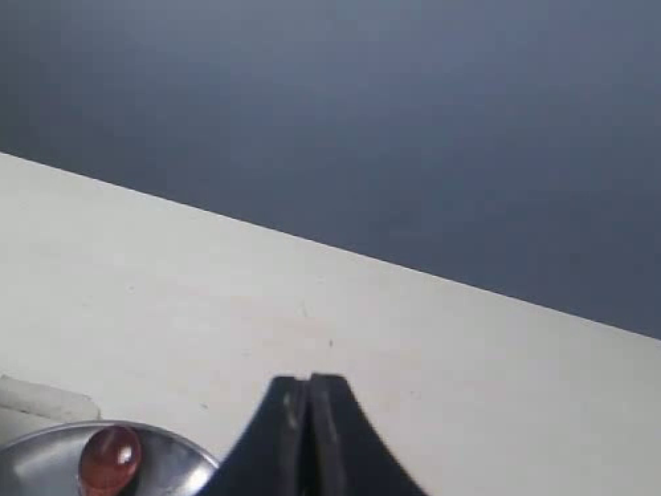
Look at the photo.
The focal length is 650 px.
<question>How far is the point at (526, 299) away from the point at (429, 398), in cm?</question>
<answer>Approximately 51.3 cm.</answer>
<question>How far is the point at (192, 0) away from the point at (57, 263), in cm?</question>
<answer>Approximately 46.3 cm.</answer>
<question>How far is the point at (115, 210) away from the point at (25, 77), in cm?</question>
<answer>Approximately 43.5 cm.</answer>
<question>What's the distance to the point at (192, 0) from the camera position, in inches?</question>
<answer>Its depth is about 36.3 in.</answer>
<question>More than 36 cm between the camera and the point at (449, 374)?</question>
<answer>Yes.</answer>
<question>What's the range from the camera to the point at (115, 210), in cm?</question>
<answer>The depth is 75.7 cm.</answer>
